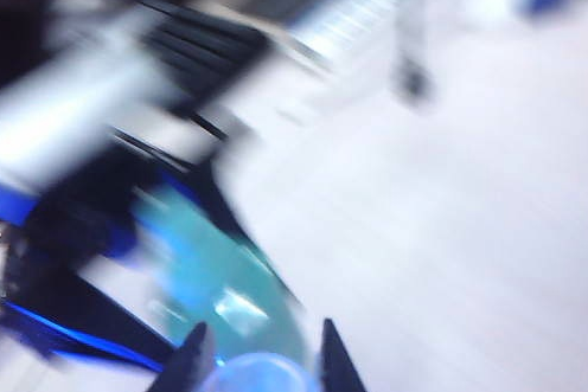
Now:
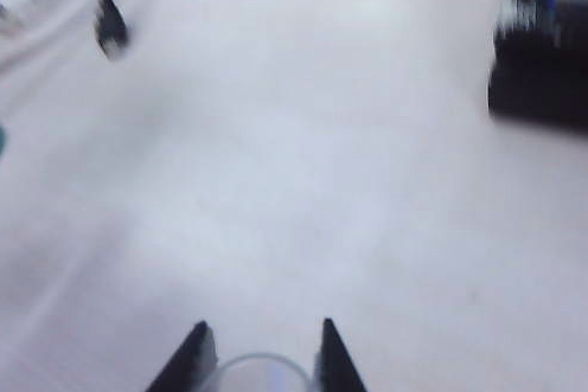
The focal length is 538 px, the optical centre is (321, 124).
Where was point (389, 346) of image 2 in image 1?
out of view
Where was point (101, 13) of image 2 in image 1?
[400, 63]
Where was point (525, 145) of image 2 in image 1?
out of view
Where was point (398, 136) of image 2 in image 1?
out of view
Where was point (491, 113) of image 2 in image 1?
out of view
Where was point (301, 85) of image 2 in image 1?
out of view
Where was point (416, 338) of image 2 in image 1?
out of view
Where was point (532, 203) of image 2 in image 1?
out of view
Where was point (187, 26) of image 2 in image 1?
[485, 85]
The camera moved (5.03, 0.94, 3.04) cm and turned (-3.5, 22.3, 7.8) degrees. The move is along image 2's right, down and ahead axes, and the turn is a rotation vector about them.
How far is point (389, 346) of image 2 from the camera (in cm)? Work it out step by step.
Match in image 1: out of view, so can't triangulate
Estimated depth ~ 20.3 cm
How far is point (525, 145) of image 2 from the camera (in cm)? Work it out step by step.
Match in image 1: out of view, so can't triangulate
Estimated depth ~ 24.0 cm
